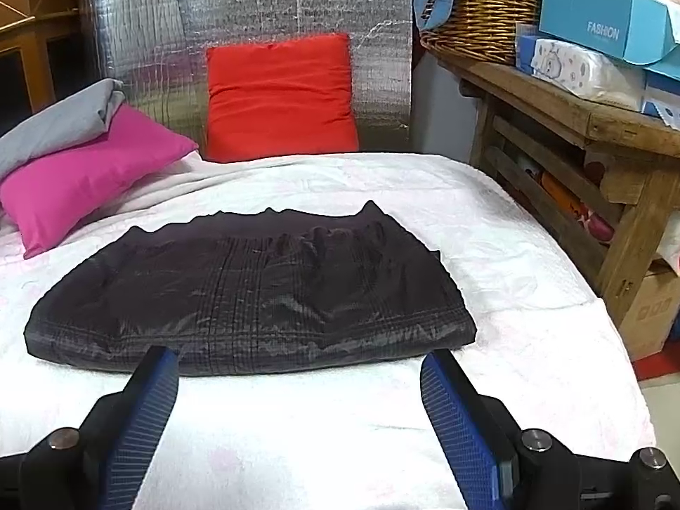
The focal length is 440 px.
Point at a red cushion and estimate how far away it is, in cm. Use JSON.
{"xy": [278, 98], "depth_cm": 109.9}
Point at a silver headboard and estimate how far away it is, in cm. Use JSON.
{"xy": [157, 10], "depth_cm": 110.8}
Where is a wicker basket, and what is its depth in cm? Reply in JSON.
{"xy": [492, 0], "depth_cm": 70.8}
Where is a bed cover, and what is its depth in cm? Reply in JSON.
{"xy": [270, 475], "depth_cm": 36.1}
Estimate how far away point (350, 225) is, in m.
0.678
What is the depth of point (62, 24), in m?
1.053
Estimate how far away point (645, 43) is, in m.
0.409
